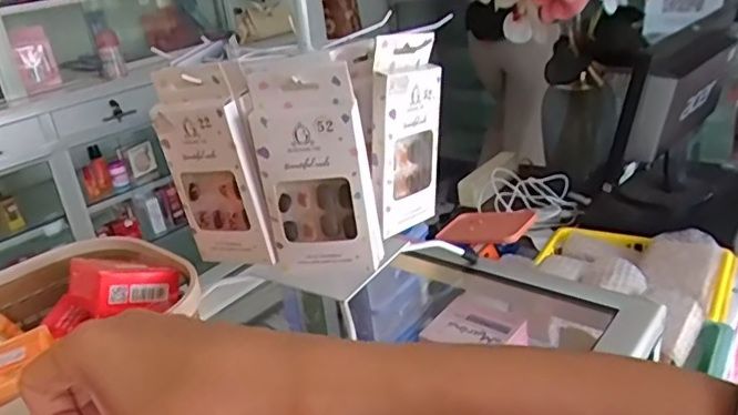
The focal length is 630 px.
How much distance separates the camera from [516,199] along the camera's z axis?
1201 mm

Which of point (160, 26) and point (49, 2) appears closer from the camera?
point (49, 2)

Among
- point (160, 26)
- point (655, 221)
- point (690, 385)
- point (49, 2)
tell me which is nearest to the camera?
point (690, 385)

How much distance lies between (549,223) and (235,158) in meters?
0.84

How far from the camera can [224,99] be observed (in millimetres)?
413

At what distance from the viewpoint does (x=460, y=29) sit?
265.0cm

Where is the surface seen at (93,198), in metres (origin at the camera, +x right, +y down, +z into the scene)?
(-0.796, -0.027, 1.823)

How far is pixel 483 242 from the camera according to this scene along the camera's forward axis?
1008 millimetres

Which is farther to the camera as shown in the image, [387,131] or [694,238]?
[694,238]

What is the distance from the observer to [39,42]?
5.772 feet

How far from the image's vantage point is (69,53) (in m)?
1.98

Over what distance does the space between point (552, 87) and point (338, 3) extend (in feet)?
5.15

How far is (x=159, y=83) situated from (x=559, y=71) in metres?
0.89

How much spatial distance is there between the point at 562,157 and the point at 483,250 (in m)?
0.41

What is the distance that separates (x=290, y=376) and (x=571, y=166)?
115.5cm

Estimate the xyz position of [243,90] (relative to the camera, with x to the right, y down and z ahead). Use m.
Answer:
(-0.082, -0.076, 0.412)

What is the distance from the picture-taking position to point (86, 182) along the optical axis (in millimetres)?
1818

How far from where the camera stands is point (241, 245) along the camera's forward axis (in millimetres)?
452

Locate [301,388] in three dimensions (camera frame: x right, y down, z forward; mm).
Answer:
(-24, 64, 222)

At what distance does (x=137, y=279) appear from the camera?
430 mm

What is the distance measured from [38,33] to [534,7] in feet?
4.49

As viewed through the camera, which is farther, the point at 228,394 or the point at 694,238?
the point at 694,238

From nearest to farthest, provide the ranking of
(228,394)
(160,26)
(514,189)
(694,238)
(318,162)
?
1. (228,394)
2. (318,162)
3. (694,238)
4. (514,189)
5. (160,26)
